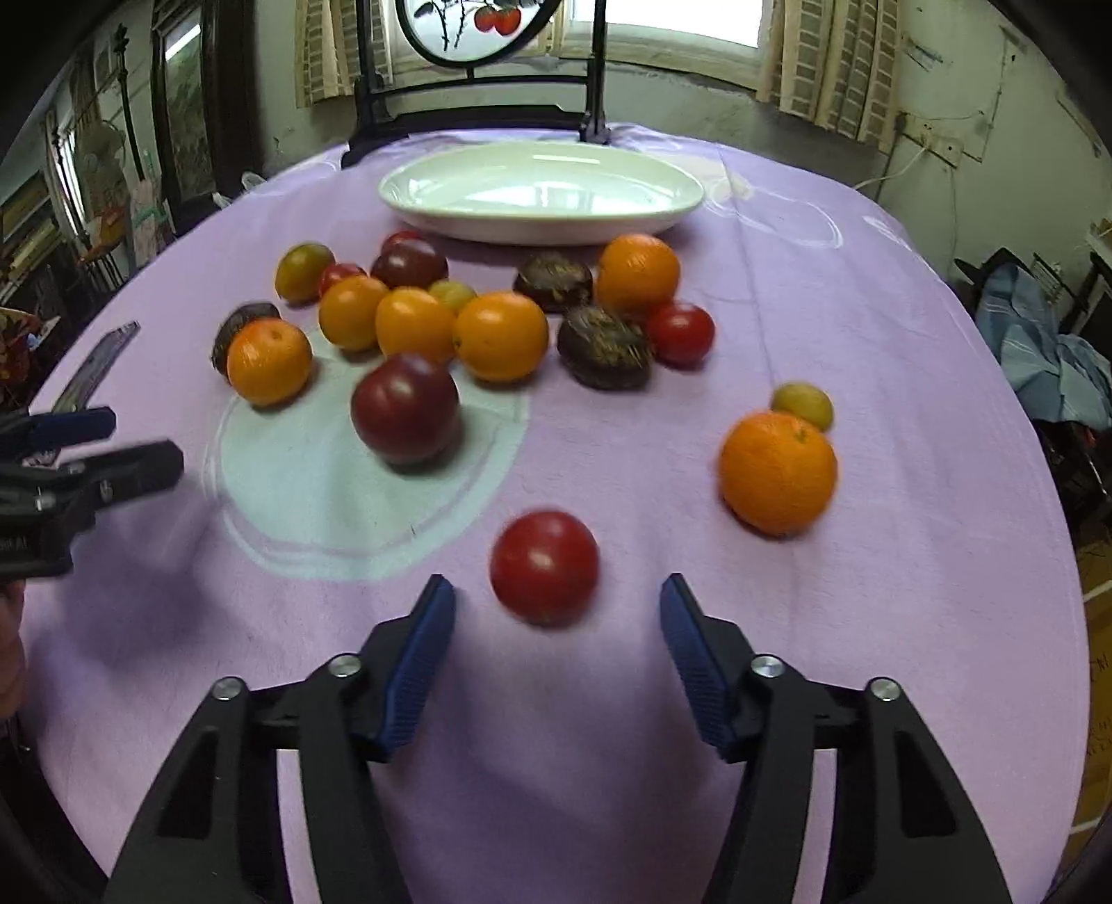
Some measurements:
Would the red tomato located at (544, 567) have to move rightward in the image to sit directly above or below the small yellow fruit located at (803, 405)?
Yes.
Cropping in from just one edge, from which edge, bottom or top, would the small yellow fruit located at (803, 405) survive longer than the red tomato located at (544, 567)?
Bottom.
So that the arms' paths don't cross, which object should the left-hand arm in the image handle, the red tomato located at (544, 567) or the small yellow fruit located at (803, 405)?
The red tomato.
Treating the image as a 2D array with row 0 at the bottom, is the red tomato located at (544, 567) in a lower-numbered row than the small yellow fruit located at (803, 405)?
Yes.
